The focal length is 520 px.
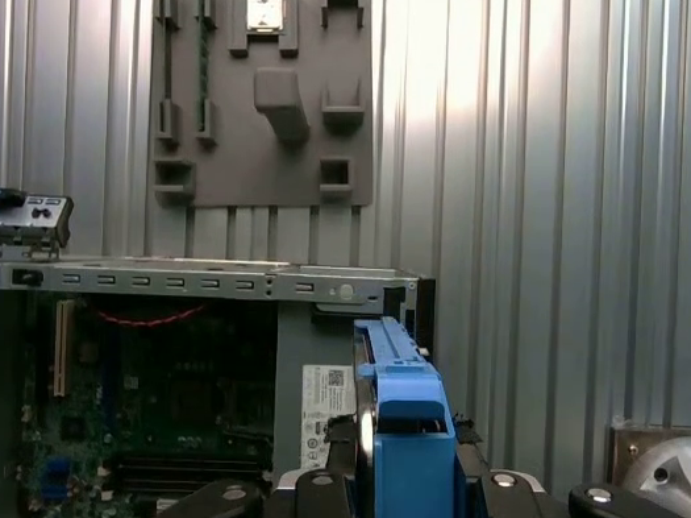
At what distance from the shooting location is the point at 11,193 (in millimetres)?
370

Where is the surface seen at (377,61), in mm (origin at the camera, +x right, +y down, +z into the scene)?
(31, -191, 501)

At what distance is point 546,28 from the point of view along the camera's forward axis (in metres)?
0.50

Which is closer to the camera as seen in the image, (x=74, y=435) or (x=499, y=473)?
(x=499, y=473)

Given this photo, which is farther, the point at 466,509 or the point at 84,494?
the point at 84,494

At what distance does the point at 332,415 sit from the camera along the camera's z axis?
0.35 m

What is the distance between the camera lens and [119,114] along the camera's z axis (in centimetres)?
50.3

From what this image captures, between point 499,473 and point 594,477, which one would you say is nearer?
point 499,473

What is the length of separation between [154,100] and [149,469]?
34.5 cm

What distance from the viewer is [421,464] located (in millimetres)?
130

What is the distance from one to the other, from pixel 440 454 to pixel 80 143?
1.617 feet

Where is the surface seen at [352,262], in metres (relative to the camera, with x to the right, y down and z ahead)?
(0.007, 0.004, 0.506)

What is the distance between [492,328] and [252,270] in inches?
10.21

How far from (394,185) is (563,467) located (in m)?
0.33

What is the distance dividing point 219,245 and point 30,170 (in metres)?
0.20

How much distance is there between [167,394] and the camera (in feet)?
1.60

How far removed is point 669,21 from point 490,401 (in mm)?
416

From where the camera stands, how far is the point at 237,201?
49.7cm

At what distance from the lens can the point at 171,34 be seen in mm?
492

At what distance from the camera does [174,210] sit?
504 millimetres

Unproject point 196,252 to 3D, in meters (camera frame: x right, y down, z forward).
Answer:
(-0.142, -0.006, 0.504)
